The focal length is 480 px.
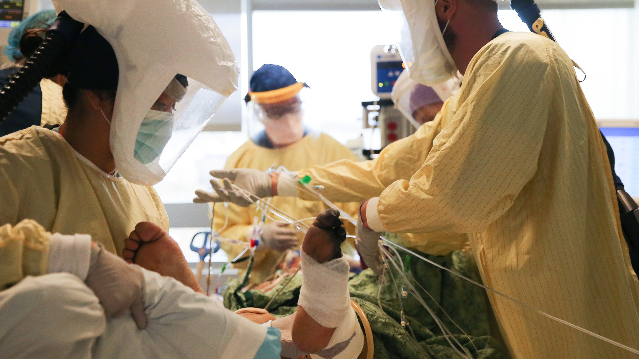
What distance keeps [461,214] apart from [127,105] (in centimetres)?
82

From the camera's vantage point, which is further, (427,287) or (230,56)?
(427,287)

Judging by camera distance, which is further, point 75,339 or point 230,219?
point 230,219

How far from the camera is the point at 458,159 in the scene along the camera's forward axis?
113 centimetres

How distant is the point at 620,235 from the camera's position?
121 centimetres

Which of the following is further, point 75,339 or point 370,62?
point 370,62

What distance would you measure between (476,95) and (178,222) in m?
2.69

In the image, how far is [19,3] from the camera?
2.12m

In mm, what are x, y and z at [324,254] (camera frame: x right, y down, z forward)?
(11, 152, 974)

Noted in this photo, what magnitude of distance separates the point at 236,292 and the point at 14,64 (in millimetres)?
1149

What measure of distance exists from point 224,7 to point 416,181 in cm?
273

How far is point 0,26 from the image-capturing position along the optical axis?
2070 mm

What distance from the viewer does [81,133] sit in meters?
1.15

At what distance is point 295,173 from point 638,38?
3344 millimetres

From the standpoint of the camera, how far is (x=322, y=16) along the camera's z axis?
3.87 m

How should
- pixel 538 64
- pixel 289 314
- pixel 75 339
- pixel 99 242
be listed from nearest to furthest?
pixel 75 339 < pixel 99 242 < pixel 538 64 < pixel 289 314

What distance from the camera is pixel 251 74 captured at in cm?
359

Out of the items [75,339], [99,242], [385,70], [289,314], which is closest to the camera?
[75,339]

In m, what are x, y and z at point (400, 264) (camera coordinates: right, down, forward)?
(0.27, 0.28, 1.59)

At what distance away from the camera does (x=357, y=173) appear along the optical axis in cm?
184

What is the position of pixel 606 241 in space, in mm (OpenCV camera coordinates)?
(700, 152, 1164)

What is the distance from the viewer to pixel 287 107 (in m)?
2.72

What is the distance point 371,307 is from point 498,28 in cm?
93
